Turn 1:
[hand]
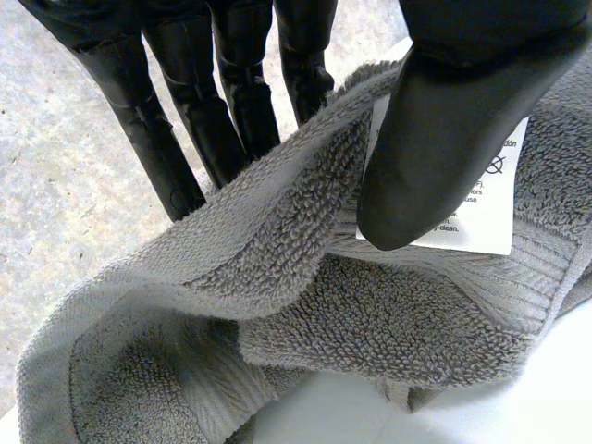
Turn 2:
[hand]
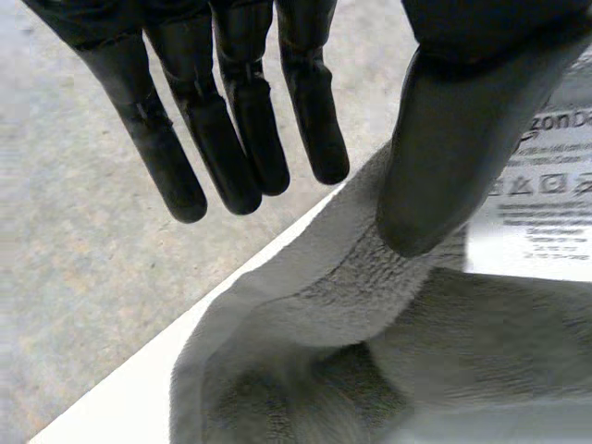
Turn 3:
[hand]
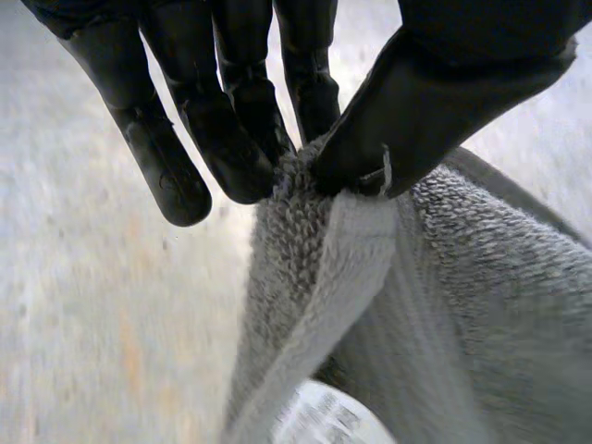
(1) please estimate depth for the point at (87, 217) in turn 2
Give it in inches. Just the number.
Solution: 22.5
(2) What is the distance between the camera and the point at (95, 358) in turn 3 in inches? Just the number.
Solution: 17.6
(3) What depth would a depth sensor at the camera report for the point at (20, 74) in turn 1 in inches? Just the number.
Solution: 20.6
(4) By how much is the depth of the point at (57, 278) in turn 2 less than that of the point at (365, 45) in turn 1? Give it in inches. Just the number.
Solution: 12.2
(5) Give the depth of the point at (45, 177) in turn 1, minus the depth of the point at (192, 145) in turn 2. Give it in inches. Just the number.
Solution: -4.0
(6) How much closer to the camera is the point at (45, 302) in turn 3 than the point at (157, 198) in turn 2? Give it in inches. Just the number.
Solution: 5.6
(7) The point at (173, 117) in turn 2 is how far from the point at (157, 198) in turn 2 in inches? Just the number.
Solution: 5.6
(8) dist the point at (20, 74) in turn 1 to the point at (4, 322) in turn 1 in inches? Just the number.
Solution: 14.2
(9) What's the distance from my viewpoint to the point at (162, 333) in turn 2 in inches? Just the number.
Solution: 24.2
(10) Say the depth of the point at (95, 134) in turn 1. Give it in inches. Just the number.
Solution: 22.6
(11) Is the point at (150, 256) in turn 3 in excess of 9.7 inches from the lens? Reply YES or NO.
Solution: YES.
